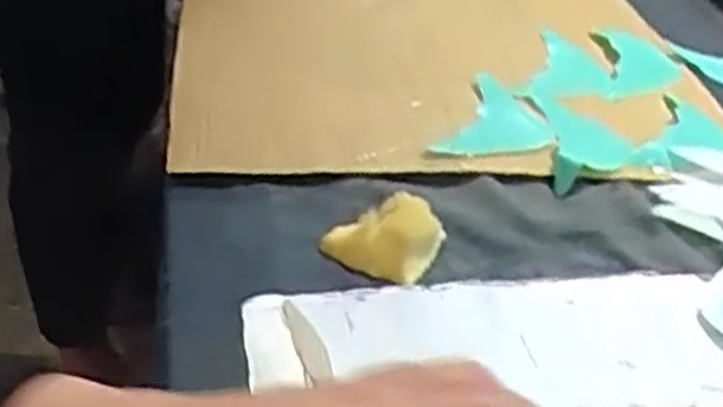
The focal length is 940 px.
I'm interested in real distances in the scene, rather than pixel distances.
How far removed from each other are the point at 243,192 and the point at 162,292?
0.334ft

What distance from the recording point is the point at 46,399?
0.26 meters

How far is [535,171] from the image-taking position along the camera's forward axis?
67.1 cm

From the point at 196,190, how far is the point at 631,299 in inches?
11.76

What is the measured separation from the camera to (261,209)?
644 mm

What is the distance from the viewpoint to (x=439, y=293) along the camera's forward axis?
0.57 meters

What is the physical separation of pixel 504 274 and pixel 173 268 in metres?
0.21

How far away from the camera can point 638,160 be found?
687 millimetres

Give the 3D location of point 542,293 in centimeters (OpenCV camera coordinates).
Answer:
(11.1, 5.5, 57.4)

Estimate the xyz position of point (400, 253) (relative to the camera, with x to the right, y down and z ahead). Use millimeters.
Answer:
(24, 31, 582)

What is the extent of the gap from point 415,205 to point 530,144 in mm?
145

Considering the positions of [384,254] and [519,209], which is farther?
[519,209]

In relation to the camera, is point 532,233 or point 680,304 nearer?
point 680,304

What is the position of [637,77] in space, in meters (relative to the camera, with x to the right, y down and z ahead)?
(0.233, -0.106, 0.795)

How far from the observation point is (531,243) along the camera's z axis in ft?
2.06

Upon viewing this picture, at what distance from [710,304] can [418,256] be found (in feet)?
0.60

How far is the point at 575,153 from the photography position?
68.3cm

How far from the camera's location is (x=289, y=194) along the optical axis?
64.5cm

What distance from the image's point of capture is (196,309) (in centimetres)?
55.9

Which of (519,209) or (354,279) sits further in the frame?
(519,209)

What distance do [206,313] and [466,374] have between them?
0.982ft
